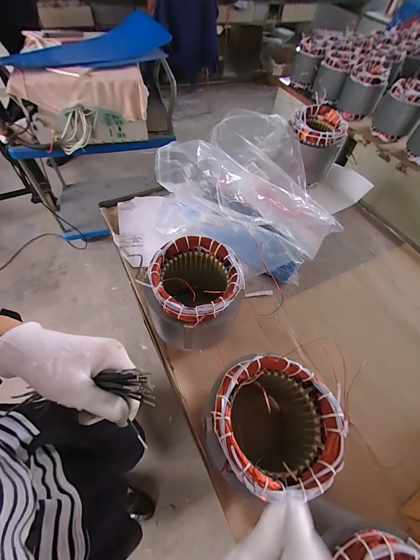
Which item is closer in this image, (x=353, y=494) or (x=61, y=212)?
(x=353, y=494)

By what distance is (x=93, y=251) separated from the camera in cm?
161.4

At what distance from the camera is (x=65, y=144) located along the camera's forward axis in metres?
1.01

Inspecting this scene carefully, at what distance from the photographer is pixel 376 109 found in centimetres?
109.9

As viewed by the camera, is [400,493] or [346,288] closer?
[400,493]

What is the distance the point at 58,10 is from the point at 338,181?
2.34m

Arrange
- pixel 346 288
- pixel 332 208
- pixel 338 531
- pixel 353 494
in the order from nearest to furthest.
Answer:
pixel 338 531 → pixel 353 494 → pixel 346 288 → pixel 332 208

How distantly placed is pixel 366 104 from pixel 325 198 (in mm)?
729

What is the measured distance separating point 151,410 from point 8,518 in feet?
3.40

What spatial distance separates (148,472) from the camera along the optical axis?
41.24 inches

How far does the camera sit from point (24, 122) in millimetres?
967

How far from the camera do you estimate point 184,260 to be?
0.43 meters

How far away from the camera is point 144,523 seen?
0.92 metres

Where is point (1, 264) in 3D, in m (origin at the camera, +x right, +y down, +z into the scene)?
(-1.285, -0.093, 1.558)

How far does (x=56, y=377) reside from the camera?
207 mm

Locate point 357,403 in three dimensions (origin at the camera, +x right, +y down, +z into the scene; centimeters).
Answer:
(25.9, 21.7, 44.3)

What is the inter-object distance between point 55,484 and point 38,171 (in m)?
1.79

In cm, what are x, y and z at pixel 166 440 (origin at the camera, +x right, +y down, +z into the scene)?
(-18.8, 70.1, 110.4)

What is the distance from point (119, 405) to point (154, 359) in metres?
1.06

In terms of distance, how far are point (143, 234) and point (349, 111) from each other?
3.919 feet

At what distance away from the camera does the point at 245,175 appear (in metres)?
0.44

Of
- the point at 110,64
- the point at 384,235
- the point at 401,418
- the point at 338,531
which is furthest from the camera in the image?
the point at 110,64
